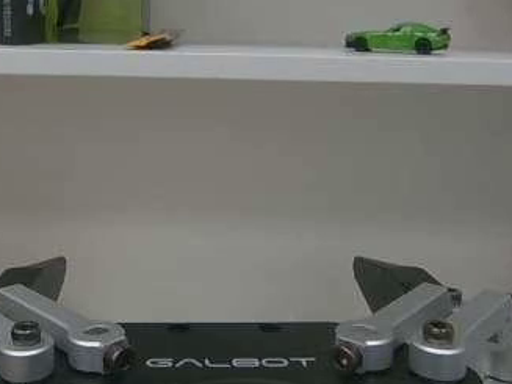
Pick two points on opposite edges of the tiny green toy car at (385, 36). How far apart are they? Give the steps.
Physical span ≈ 8.1 cm
Edges: (346, 34), (450, 40)
Apparent span = √((450 − 346)² + (40 − 34)²) = 104 px
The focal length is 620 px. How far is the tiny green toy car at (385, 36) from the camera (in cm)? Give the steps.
Depth = focal length × physical span ÷ apparent span = 620 × 8.1 ÷ 104 = 48.3 cm
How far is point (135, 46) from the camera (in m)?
0.475
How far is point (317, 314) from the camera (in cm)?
73.3
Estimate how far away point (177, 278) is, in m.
0.730
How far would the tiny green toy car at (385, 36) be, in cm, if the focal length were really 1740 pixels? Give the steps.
Depth = focal length × physical span ÷ apparent span = 1740 × 8.1 ÷ 104 = 135.5 cm
